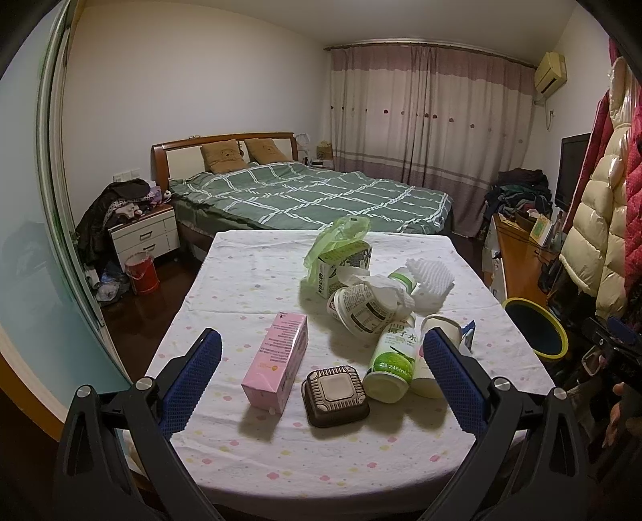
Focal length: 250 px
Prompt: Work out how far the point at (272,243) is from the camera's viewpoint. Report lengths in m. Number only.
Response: 0.59

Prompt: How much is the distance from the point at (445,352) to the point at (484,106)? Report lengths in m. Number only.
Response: 3.34

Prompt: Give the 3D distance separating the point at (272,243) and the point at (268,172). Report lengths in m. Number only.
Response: 1.94

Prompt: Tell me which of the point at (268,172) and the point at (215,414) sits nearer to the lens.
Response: point at (215,414)

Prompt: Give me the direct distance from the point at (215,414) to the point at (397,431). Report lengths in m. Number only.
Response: 0.21

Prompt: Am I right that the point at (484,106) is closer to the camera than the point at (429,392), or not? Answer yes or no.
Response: no

